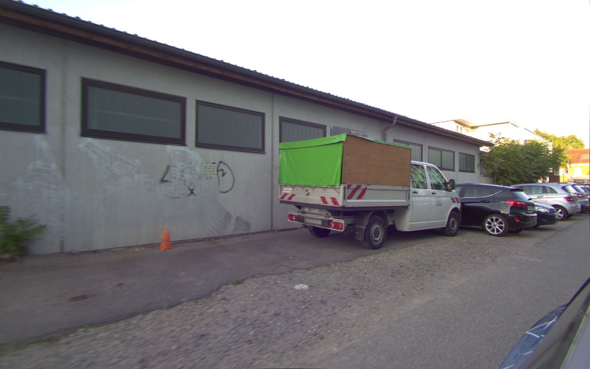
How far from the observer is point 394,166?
641cm

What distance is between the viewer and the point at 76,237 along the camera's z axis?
17.5 ft

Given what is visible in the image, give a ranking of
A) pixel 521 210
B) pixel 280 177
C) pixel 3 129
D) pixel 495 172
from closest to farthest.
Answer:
pixel 3 129
pixel 280 177
pixel 521 210
pixel 495 172

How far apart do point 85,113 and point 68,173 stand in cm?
108

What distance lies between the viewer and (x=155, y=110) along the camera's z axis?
6.23m

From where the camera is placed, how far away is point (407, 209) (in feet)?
22.9

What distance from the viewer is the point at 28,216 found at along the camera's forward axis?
4.91 meters

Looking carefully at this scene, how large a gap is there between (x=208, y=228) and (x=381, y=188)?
12.8ft

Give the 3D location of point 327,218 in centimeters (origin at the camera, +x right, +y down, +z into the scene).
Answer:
(71, 71, 603)

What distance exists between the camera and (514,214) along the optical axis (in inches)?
327

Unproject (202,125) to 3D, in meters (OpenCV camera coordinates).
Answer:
(-2.01, -1.20, 6.89)

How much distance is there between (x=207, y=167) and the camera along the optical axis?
22.9 feet

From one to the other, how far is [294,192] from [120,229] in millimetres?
3478

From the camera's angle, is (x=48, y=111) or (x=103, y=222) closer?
(x=48, y=111)

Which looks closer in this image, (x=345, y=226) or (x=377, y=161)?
(x=377, y=161)

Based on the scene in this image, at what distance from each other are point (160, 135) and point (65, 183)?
6.11ft

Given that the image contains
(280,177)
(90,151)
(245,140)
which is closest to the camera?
(90,151)

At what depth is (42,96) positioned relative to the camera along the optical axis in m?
5.04

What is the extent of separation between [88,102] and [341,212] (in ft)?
16.6

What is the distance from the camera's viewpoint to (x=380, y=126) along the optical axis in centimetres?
1146

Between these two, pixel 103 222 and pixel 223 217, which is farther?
pixel 223 217

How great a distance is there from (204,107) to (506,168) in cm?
1966

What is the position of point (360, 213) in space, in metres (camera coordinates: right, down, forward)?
(1.39, 0.62, 6.09)
